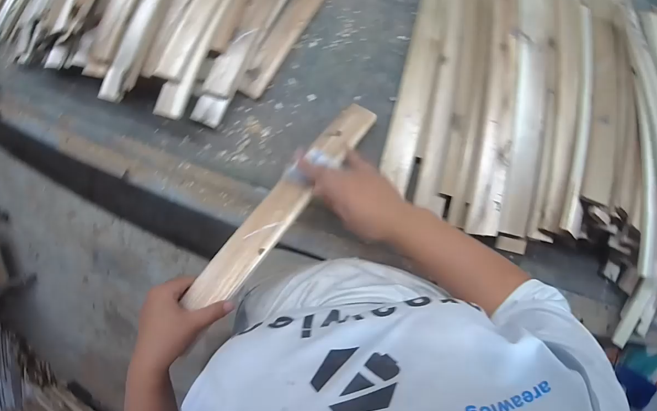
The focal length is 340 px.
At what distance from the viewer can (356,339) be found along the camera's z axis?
241mm

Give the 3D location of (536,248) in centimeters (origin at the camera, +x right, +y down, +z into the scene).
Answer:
(39.4, 8.6, 55.1)

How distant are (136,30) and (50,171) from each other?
142.9 centimetres

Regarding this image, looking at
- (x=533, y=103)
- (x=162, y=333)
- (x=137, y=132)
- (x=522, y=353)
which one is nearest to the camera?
(x=522, y=353)

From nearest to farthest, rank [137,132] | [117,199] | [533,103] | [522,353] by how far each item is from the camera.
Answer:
[522,353] → [533,103] → [137,132] → [117,199]

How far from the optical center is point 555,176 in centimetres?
43.7

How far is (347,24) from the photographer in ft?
1.855

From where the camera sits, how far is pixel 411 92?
1.780ft

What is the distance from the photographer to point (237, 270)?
0.403 m

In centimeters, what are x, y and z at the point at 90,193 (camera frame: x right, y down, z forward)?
(-113.4, -4.4, 133.0)

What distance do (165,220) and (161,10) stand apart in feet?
3.265

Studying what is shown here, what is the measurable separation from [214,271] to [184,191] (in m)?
0.222

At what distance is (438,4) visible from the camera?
0.548 meters

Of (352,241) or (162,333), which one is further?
(352,241)

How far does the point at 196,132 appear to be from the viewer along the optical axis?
22.05 inches

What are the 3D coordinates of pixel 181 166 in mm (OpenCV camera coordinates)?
(-261, -68, 560)

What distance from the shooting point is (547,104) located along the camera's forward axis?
454 mm

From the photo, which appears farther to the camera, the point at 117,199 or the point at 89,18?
the point at 117,199

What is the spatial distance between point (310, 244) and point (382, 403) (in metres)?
0.396

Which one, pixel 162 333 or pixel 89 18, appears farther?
pixel 89 18

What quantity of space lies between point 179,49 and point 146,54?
0.188 ft

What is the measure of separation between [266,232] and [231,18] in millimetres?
365

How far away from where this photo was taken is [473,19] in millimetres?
499
